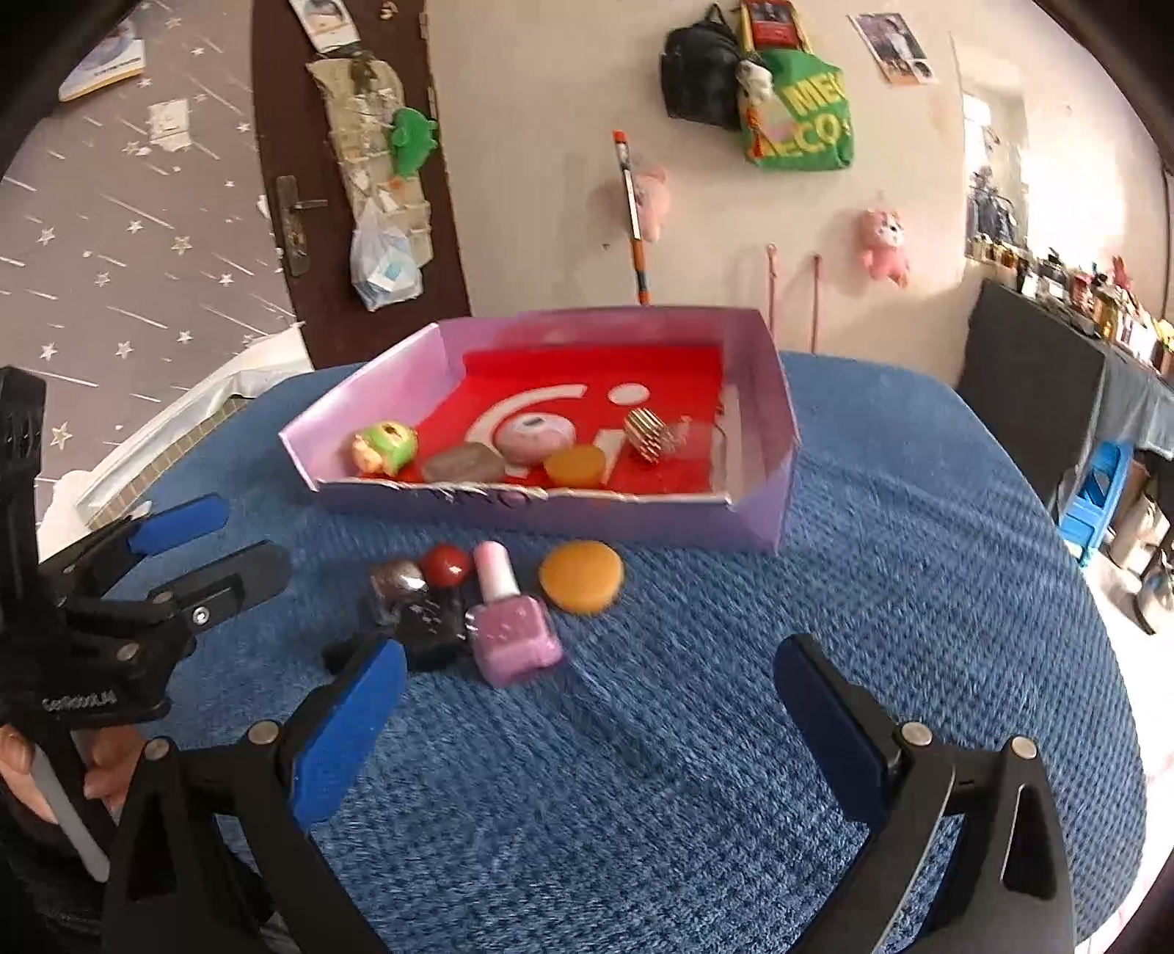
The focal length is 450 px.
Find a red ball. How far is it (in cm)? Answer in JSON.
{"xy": [445, 563], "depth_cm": 21.4}
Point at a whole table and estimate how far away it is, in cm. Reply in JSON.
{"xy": [916, 587], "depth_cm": 18.3}
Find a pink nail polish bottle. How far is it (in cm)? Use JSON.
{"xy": [507, 624], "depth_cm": 18.2}
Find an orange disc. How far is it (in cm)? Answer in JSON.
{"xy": [580, 577], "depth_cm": 20.2}
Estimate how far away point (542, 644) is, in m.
0.17
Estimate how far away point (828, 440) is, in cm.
29.4
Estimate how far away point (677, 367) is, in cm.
37.5
